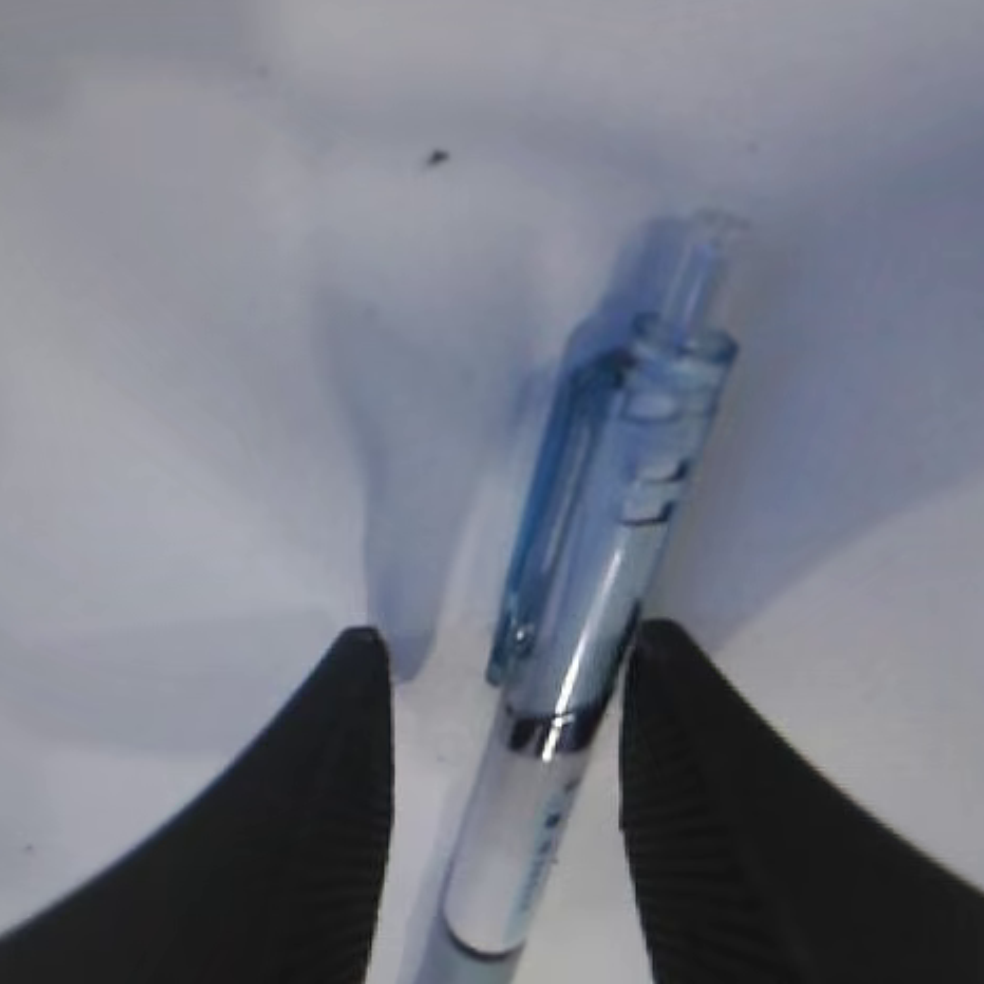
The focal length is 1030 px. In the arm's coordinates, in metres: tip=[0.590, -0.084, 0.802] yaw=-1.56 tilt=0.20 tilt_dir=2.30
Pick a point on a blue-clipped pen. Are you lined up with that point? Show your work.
Blue-clipped pen: pixel (594, 581)
Going straight down, the gripper lands at: (498, 653)
Error right in the image ≈ 0.010 m
Error up in the image ≈ 0.015 m
Image right, in the arm's axes = (cos(yaw), sin(yaw)) = (cos(-1.56), sin(-1.56)) = (0.011, -1.000)
Image up, in the arm's axes = (-sin(yaw), cos(yaw)) = (1.000, 0.011)
Move = error right × image right + error up × image up = 0.010 × (0.011, -1.000) + 0.015 × (1.000, 0.011) = (0.015, -0.010) m
Goal = tip + move = (0.590, -0.084) + (0.015, -0.010) = (0.605, -0.094) m
Distance to move = √(0.015² + (-0.010)²) = 0.018 m
Lined up (within 0.02 m)? 0.018 < 0.02, so yes
